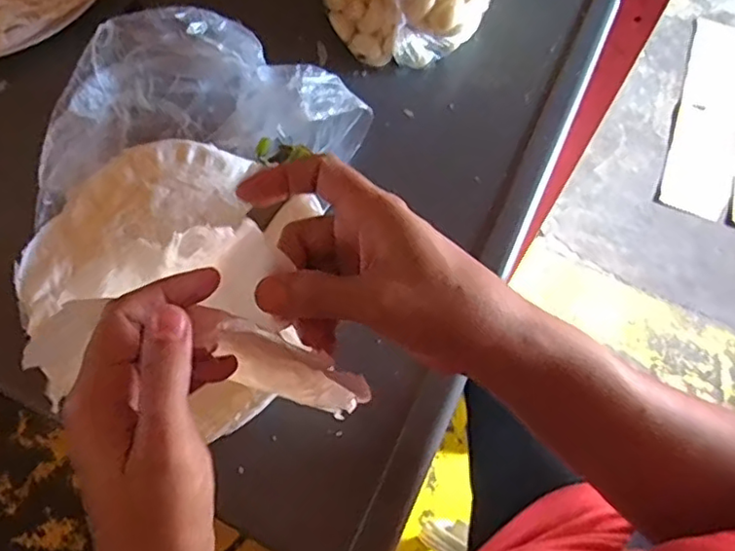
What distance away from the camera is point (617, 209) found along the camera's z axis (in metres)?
1.404

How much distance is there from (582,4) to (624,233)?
936mm

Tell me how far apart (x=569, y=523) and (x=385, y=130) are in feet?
1.131

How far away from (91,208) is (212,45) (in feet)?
0.481

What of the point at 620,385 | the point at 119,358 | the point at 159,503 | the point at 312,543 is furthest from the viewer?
the point at 312,543

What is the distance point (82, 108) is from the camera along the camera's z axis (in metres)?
0.439

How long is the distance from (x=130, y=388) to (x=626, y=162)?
144.7 centimetres

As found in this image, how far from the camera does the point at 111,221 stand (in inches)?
16.85

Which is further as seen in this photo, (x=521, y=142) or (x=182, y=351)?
(x=521, y=142)

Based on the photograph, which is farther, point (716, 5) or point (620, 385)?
point (716, 5)

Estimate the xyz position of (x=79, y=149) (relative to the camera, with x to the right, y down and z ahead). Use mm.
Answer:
(-215, -94, 446)

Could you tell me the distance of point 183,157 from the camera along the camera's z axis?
434mm

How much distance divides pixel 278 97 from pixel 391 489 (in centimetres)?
28.5

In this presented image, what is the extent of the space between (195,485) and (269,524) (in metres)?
0.162

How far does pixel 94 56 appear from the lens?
0.428 meters

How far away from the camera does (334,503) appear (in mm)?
389

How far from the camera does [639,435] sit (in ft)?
1.044

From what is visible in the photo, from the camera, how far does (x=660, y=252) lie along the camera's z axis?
1.378 metres

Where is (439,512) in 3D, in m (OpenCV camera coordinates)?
(0.122, 0.407, 1.119)

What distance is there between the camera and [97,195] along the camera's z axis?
1.426 ft

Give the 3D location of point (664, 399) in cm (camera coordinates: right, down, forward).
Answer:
(14.9, 6.2, 33.0)

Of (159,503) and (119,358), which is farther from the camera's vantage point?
(119,358)

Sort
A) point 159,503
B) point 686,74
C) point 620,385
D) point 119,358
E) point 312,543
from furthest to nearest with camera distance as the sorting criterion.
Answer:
point 686,74 > point 312,543 > point 620,385 > point 119,358 > point 159,503
